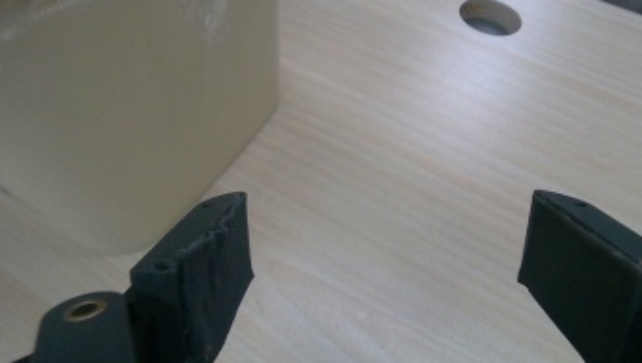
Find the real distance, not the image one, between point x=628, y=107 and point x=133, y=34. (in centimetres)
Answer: It comes to 29.6 centimetres.
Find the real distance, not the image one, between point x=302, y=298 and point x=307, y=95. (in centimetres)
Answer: It comes to 12.8 centimetres.
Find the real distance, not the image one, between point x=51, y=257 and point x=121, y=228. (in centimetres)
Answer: It comes to 4.6 centimetres.
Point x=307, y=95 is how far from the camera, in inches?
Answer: About 10.0 inches from the camera.
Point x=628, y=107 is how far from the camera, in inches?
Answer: 10.2 inches from the camera.
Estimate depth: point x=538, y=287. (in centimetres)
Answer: The depth is 8.6 centimetres.
